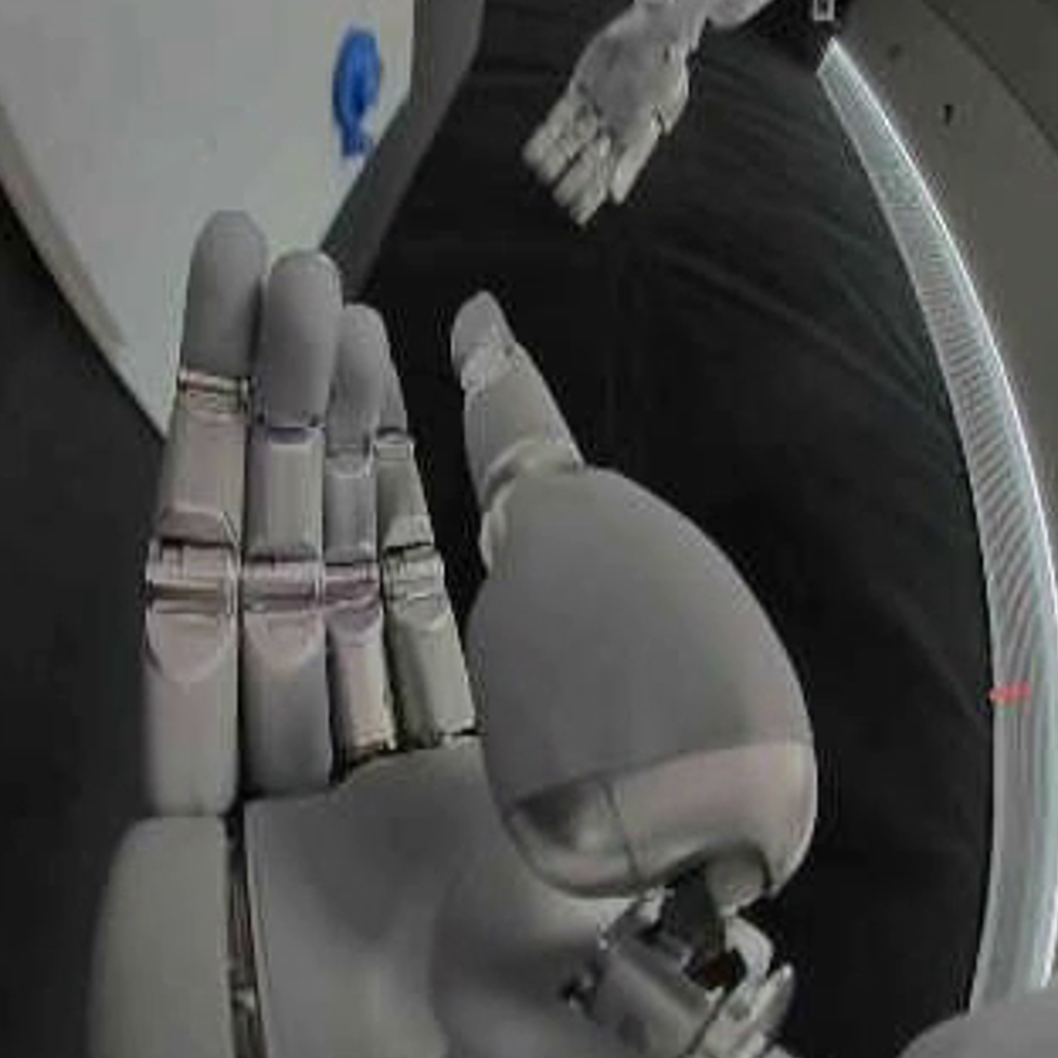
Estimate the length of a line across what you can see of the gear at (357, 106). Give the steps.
Actual size ≈ 7.5 cm
Endpoints: (357, 28), (357, 157)
Size in the image = 157 − 28 = 129 px
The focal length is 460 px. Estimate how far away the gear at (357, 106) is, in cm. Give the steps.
Depth = focal length × actual size / size in the image = 460 × 7.5 / 129 = 26.7 cm
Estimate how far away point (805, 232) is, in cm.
115.6
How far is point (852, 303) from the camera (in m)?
1.070
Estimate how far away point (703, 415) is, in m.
0.844
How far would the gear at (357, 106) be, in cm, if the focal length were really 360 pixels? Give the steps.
Depth = focal length × actual size / size in the image = 360 × 7.5 / 129 = 20.9 cm
